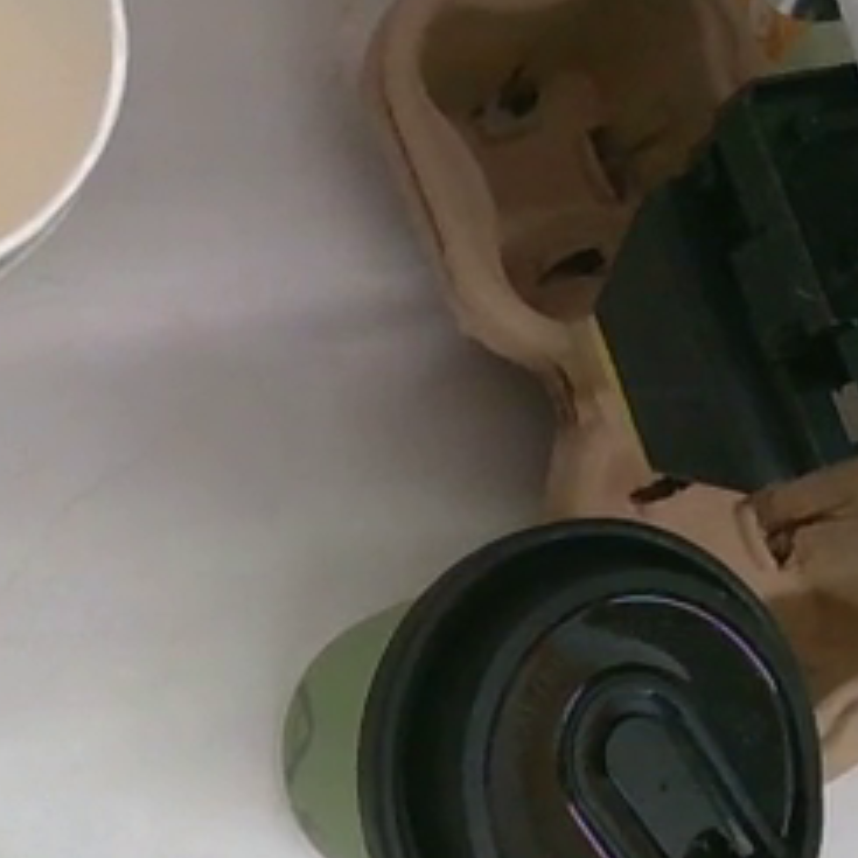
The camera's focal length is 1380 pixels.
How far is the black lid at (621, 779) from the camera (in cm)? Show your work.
Physical span ≈ 8.1 cm
Edges: (362, 779), (821, 779)
Apparent span = 821 − 362 = 459 px
Distance = focal length × physical span ÷ apparent span = 1380 × 8.1 ÷ 459 = 24.4 cm
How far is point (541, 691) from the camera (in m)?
0.23
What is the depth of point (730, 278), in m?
0.25
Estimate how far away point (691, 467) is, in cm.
26.5
